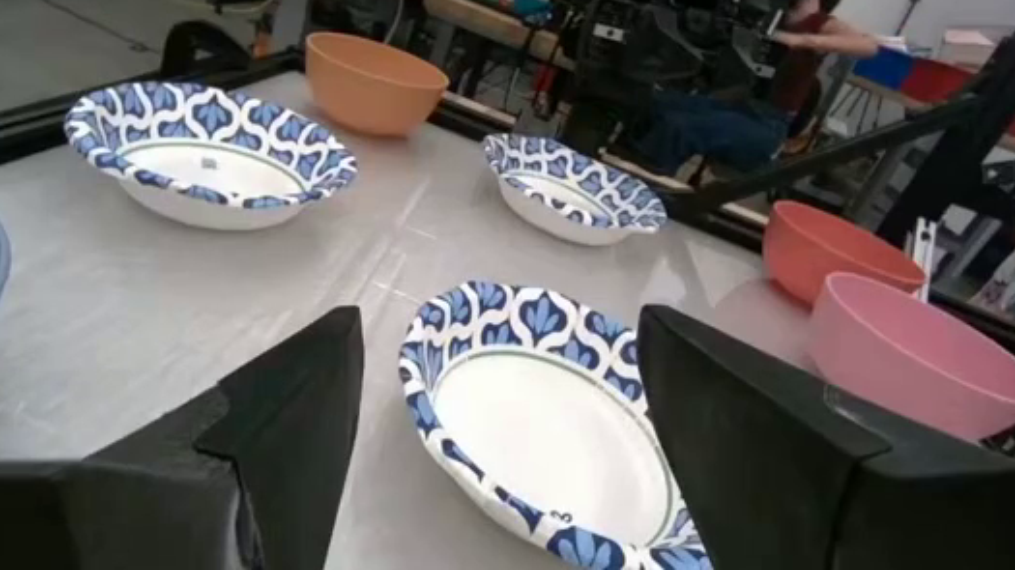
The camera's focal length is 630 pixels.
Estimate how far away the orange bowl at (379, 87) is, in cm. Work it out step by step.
Physical span: about 13.5 cm
Opposite edges: (306, 70), (435, 105)
Span in the image = sqrt((435 - 306)^2 + (105 - 70)^2) = 134 px
Distance = focal length * physical span / span in the image = 630 * 13.5 / 134 = 63.5 cm
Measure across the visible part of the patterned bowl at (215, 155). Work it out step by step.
Physical span: about 17.8 cm
Opposite edges: (64, 128), (346, 185)
Span in the image = sqrt((346 - 64)^2 + (185 - 128)^2) = 288 px
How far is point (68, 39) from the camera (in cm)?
294.9
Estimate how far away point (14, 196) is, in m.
0.381
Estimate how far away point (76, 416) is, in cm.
25.7
